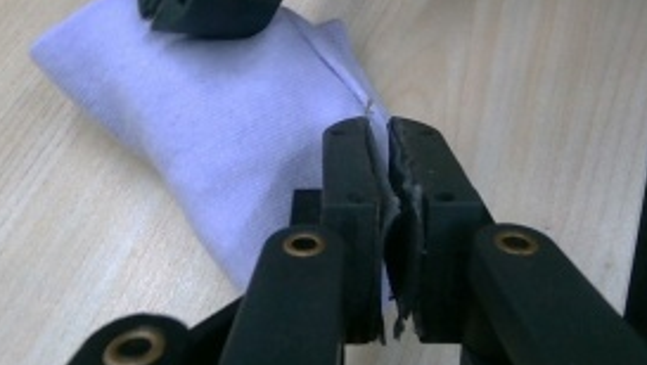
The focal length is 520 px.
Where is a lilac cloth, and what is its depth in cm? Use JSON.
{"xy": [223, 107], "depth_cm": 9.8}
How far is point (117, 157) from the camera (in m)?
0.13
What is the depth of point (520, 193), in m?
0.13
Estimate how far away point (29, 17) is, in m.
0.15
